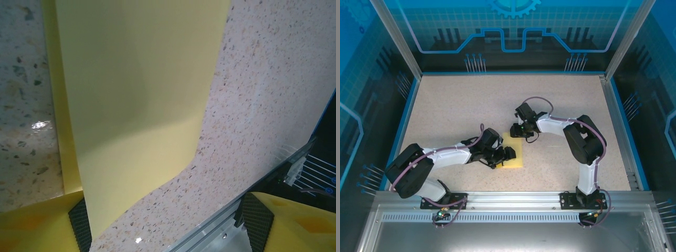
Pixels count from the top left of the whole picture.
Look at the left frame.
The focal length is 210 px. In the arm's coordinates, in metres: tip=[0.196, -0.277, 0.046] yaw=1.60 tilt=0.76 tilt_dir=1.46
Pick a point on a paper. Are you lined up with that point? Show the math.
Paper: pixel (136, 105)
Where the gripper would land, going straight down: (128, 161)
Gap right in the picture ≈ 0.009 m
Gap up in the picture ≈ 0.033 m
Picture right, in the arm's axes = (cos(yaw), sin(yaw)) = (cos(1.60), sin(1.60)) = (-0.029, 1.000)
Picture up, in the arm's axes = (-sin(yaw), cos(yaw)) = (-1.000, -0.029)
Move = gap right × picture right + gap up × picture up = 0.009 × (-0.029, 1.000) + 0.033 × (-1.000, -0.029) = (-0.033, 0.008) m
Target = tip + move = (0.196, -0.277) + (-0.033, 0.008) = (0.163, -0.269) m
Length of the move = √((-0.033)² + 0.008²) = 0.034 m
Lined up (within 0.02 m)? 0.034 ≥ 0.02, so no
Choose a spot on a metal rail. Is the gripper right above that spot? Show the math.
Metal rail: pixel (210, 237)
Where the gripper would land, going straight down: (128, 161)
Gap right in the picture ≈ 0.111 m
Gap up in the picture ≈ -0.216 m
Picture right, in the arm's axes = (cos(yaw), sin(yaw)) = (cos(1.60), sin(1.60)) = (-0.029, 1.000)
Picture up, in the arm's axes = (-sin(yaw), cos(yaw)) = (-1.000, -0.029)
Move = gap right × picture right + gap up × picture up = 0.111 × (-0.029, 1.000) + (-0.216) × (-1.000, -0.029) = (0.213, 0.117) m
Target = tip + move = (0.196, -0.277) + (0.213, 0.117) = (0.409, -0.160) m
Length of the move = √(0.213² + 0.117²) = 0.243 m
Lined up (within 0.02 m)? 0.243 ≥ 0.02, so no
